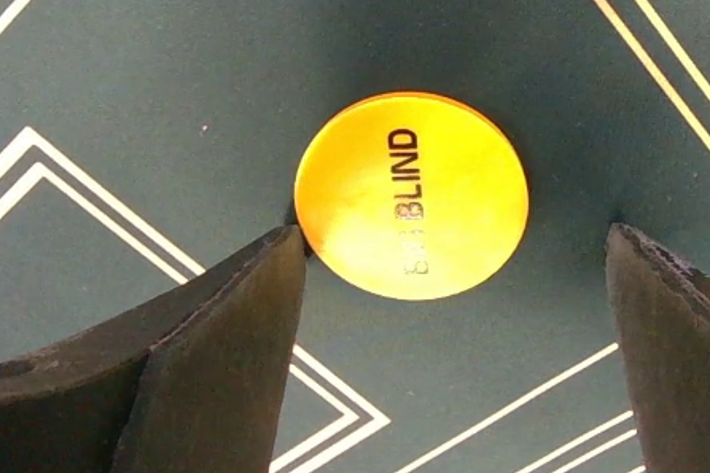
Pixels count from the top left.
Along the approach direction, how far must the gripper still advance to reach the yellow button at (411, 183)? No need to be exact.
about 1 cm
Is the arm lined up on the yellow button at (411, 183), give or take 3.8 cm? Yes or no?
yes
